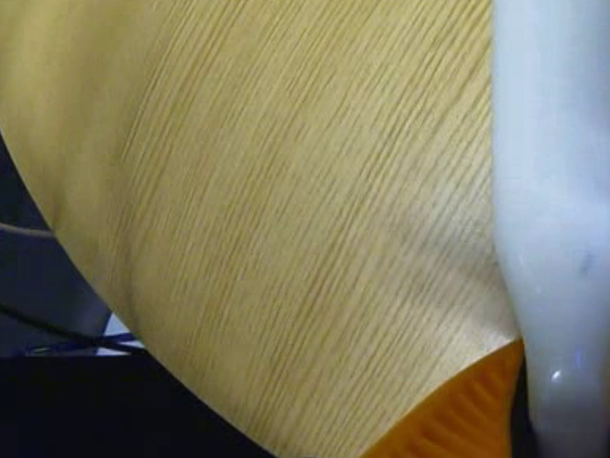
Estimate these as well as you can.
**What's the camera's distance to the bare tabletop @ [297, 68] in millimeters? Answer in JSON.**
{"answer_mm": 177}

